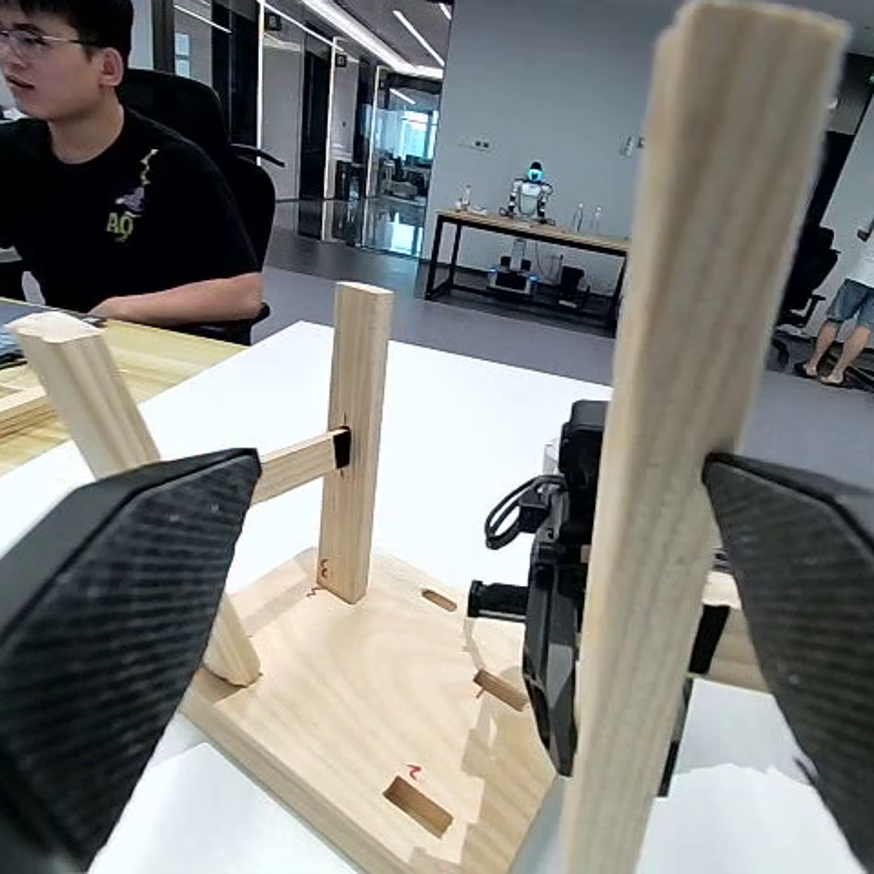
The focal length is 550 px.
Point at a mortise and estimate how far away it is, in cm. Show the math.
Pixel: (403, 792)
Edges: (390, 784), (446, 828)
Size in pixels = sqrt((446 - 390)^2 + (828 - 784)^2) = 71 px
Physical size ≈ 3.6 cm
Depth = focal length * physical size / size in pixels = 550 * 3.6 / 71 = 27.9 cm
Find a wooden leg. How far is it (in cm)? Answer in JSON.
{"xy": [68, 350], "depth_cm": 19.3}
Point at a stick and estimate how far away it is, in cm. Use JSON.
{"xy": [747, 73], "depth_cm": 7.6}
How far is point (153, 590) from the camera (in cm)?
6.9
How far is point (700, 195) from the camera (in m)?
0.082
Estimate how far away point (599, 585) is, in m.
0.136
